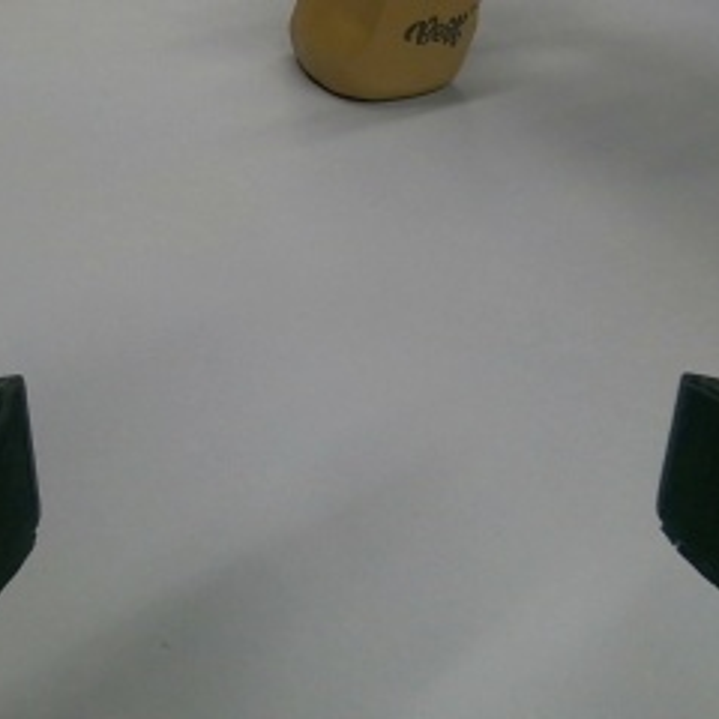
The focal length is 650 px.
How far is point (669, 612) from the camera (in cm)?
15.0
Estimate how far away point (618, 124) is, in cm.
31.6
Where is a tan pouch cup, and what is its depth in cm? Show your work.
Location: (381, 49)
Edge pixels: (295, 49), (465, 49)
Size in the image = 465 − 295 = 170 px
Real size ≈ 7.7 cm
Distance from the camera = focal length × real size ÷ size in the image = 650 × 7.7 ÷ 170 = 29.4 cm
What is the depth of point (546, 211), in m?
0.256
